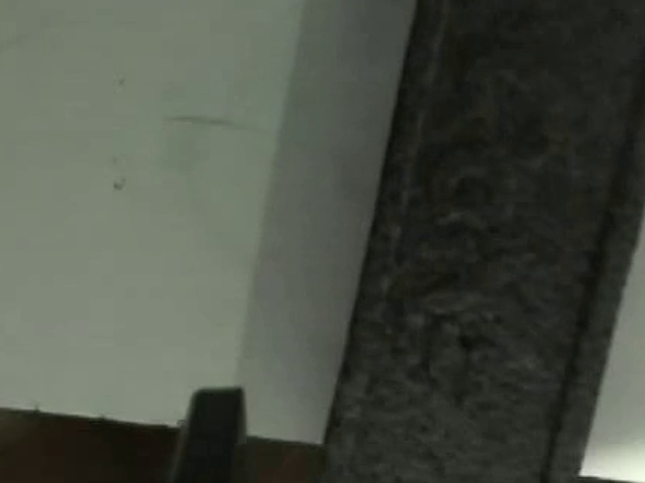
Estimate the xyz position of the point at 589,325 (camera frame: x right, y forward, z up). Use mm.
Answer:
(47, 194, -15)

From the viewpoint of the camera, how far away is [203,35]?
24.3cm

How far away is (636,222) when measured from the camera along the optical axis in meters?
0.19

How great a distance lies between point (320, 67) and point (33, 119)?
2.69 inches

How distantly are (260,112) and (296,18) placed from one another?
0.02 meters

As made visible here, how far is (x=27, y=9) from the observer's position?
10.00 inches

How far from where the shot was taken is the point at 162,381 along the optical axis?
9.76 inches

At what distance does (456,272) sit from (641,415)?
2.04 inches

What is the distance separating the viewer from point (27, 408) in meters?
0.26

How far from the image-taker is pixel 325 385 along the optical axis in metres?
0.24

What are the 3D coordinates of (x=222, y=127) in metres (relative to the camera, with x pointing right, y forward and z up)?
(-0.021, 0.242, 0.024)

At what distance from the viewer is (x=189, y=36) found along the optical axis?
9.57 inches

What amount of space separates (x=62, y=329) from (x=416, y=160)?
0.10 m

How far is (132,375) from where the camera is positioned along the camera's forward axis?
0.25 metres

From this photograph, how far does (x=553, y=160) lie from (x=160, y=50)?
0.306ft

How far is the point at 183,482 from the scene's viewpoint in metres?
0.12

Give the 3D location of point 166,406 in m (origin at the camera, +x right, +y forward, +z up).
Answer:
(-0.035, 0.248, -0.037)

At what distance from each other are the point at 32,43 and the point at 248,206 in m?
0.06
